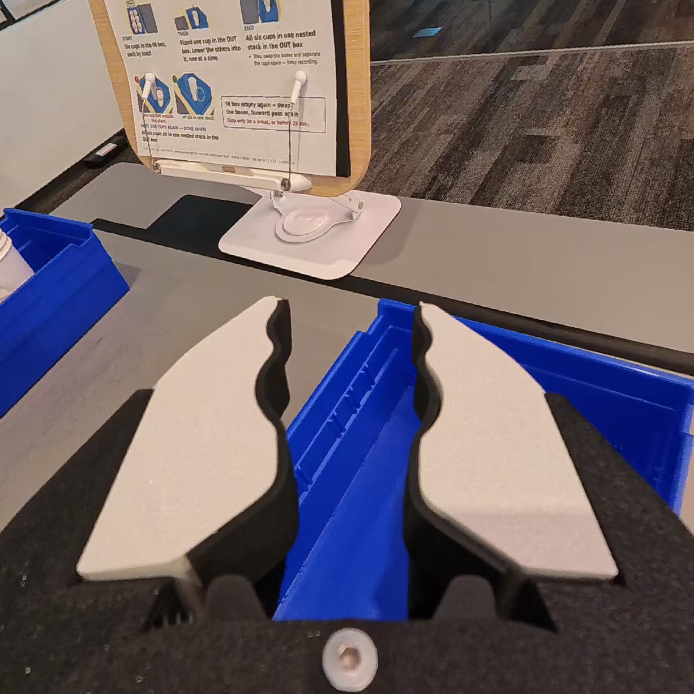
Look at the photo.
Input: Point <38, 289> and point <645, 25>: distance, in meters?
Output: 2.966 m
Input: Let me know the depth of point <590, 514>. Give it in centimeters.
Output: 6.8 cm
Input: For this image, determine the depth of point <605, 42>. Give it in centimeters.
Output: 224.3 cm
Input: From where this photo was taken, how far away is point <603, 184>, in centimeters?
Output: 158.4 cm
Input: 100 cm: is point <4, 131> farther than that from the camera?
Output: Yes
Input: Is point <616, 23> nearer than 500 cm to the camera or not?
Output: Yes
